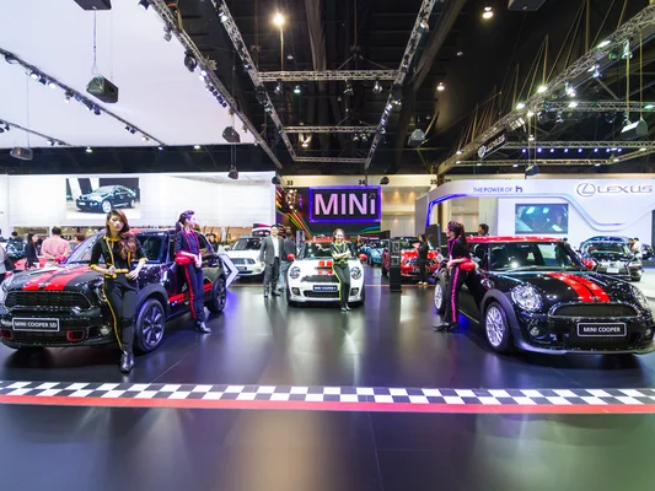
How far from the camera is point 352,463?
199cm

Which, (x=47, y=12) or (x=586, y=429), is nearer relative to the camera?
(x=586, y=429)

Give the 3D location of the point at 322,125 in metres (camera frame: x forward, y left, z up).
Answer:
(13.18, 0.21, 4.72)

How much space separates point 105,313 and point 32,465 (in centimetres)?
154

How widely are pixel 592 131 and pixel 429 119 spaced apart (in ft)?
27.5

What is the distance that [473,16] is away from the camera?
799cm

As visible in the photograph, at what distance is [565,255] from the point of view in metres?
4.35

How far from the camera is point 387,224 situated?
24549 millimetres

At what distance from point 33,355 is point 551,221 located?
740 inches

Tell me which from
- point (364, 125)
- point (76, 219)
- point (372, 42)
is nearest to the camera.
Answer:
point (372, 42)

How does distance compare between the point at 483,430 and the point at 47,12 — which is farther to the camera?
the point at 47,12

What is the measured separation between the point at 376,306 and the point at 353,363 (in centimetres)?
306

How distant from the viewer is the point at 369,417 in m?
2.50

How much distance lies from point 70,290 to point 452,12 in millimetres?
7956

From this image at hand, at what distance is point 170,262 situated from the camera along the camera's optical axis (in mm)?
4378

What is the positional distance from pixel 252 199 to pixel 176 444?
16.6 metres

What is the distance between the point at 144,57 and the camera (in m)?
7.44

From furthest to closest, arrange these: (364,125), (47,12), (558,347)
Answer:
(364,125)
(47,12)
(558,347)

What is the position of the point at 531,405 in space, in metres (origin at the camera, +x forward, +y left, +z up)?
(2.70, -1.63, -1.28)

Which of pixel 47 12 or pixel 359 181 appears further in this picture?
pixel 359 181

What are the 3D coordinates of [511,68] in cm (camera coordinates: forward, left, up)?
(1078, -587, 567)

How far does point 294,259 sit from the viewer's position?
21.6ft

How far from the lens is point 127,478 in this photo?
1853 mm
